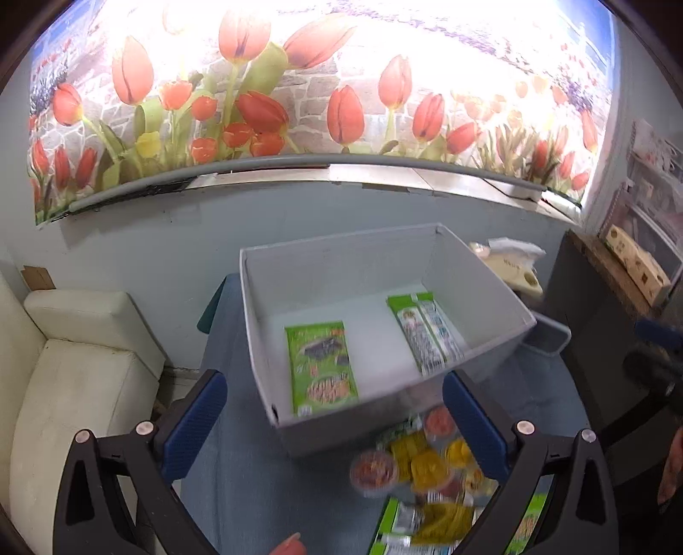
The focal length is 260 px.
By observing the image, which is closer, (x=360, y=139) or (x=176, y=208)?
(x=360, y=139)

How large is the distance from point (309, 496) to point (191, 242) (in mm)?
507

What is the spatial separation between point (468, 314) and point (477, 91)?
39.6cm

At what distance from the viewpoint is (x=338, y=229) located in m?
0.503

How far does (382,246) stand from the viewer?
13.80 inches

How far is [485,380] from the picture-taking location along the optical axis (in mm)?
310

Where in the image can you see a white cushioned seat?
[73, 367]

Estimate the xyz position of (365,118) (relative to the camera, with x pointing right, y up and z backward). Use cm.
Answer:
(4.5, 28.1, -34.8)

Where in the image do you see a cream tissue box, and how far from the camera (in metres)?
(508, 265), 0.367 metres

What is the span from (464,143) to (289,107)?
12.63 inches

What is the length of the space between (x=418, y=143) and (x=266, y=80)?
0.273m

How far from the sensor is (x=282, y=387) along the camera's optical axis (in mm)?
291

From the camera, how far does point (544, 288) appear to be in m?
0.666

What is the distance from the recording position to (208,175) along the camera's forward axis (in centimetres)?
44.9

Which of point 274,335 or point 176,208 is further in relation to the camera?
point 176,208

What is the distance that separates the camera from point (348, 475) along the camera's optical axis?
22.4cm

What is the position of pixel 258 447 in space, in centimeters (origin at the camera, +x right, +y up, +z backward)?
(-8.4, -16.3, -23.9)

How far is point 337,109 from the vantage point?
1.087 feet

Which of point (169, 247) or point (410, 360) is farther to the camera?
point (169, 247)

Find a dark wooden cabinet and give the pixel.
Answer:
(597, 324)

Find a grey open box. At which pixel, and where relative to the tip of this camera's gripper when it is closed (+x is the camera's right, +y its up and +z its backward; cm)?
(478, 294), offset (19.0, 3.5, -18.6)

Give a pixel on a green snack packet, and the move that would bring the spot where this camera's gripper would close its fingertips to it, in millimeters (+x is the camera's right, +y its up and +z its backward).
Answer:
[319,367], offset (-20, -50, -169)
